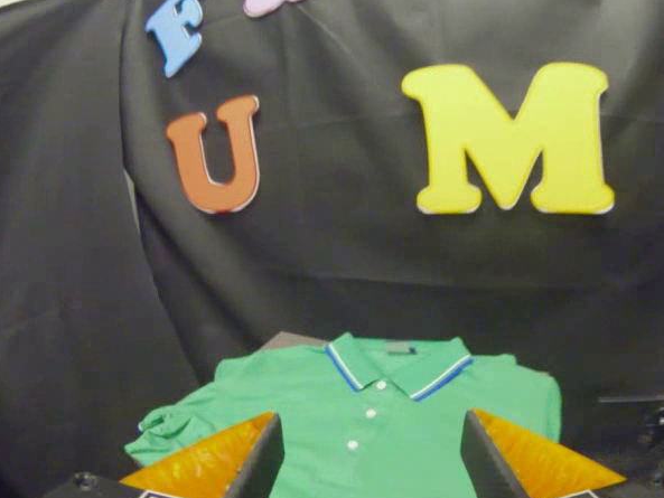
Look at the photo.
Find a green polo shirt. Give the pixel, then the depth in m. x=368, y=451, 0.25 m
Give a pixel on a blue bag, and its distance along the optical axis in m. There isn't a blue bag in this view.
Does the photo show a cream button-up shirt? No.
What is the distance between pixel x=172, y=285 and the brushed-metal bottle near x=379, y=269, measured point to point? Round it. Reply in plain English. This photo doesn't show any brushed-metal bottle.
